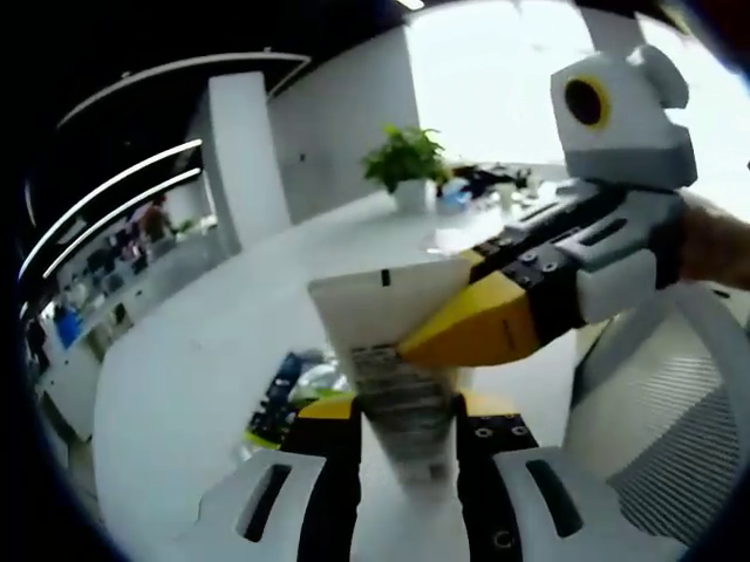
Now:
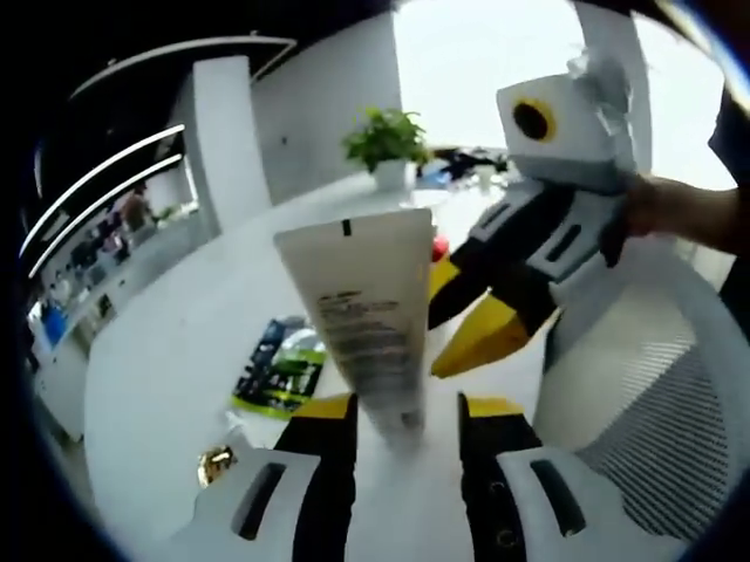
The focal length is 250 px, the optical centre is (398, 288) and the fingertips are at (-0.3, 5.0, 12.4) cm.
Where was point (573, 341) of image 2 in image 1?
[607, 373]
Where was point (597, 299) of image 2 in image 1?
[634, 321]
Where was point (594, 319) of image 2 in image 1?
[632, 348]
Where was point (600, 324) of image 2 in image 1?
[638, 354]
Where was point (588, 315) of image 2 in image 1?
[625, 343]
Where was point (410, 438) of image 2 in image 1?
[435, 490]
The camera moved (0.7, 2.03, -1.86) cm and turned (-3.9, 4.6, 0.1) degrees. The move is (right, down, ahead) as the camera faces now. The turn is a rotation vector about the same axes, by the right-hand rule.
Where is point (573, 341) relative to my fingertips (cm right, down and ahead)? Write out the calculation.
In image 1: (607, 373)
Lens distortion: too large to triangulate
Estimated depth ~ 22.6 cm
Right of the camera ~ 19.7 cm
Down from the camera ~ 5.9 cm
From the fingertips = (right, down, depth) - fingertips = (19.7, 5.9, 22.6) - (-0.3, 5.0, 12.4) = (20.0, 0.9, 10.2) cm
Between the fingers? no
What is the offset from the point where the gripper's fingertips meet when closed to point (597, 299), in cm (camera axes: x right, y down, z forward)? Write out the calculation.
In image 1: (634, 321)
Lens distortion: too large to triangulate
Estimated depth ~ 19.9 cm
Right of the camera ~ 20.7 cm
Down from the camera ~ 1.1 cm
From the fingertips = (right, down, depth) - fingertips = (20.7, 1.1, 19.9) - (-0.3, 5.0, 12.4) = (21.0, -3.9, 7.5) cm
Between the fingers? no
